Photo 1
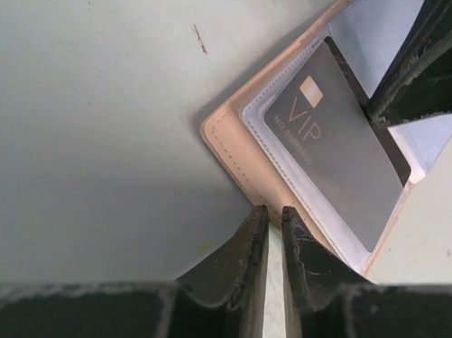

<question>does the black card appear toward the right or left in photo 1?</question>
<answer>Right</answer>
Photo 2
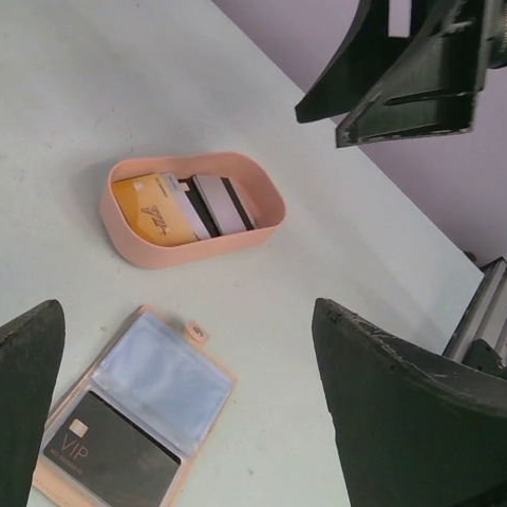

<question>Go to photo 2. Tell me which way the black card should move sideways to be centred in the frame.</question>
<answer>Right</answer>
